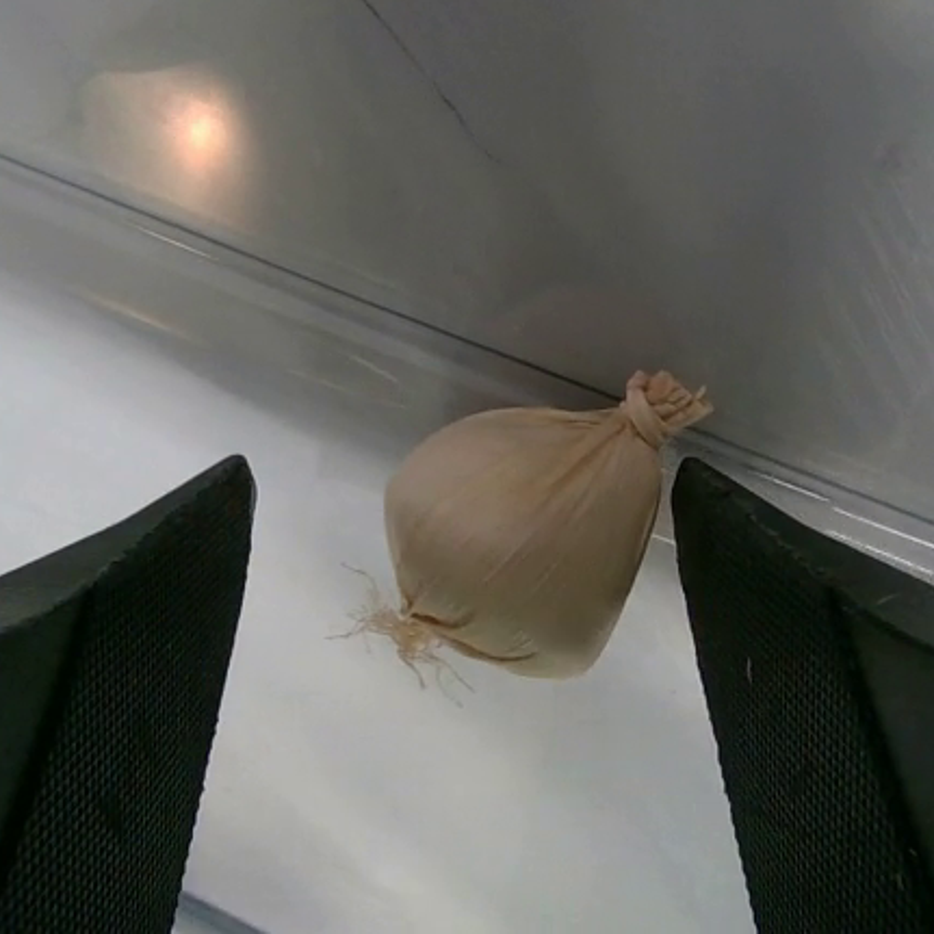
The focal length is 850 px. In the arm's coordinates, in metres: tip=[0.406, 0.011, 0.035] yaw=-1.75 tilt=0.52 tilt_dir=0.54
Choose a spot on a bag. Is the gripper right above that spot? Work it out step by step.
Bag: at (519, 510)
Where the gripper would land: (455, 515)
Error right in the picture ≈ 0.015 m
Error up in the picture ≈ 0.014 m
Picture right, in the arm's axes = (cos(yaw), sin(yaw)) = (cos(-1.75), sin(-1.75)) = (-0.178, -0.984)
Picture up, in the arm's axes = (-sin(yaw), cos(yaw)) = (0.984, -0.178)
Move = error right × picture right + error up × picture up = 0.015 × (-0.178, -0.984) + 0.014 × (0.984, -0.178) = (0.011, -0.017) m
Goal = tip + move = (0.406, 0.011) + (0.011, -0.017) = (0.417, -0.006) m
Length of the move = √(0.011² + (-0.017)²) = 0.02025 m
Lined up (within 0.02 m)? 0.02025 ≥ 0.02, so no
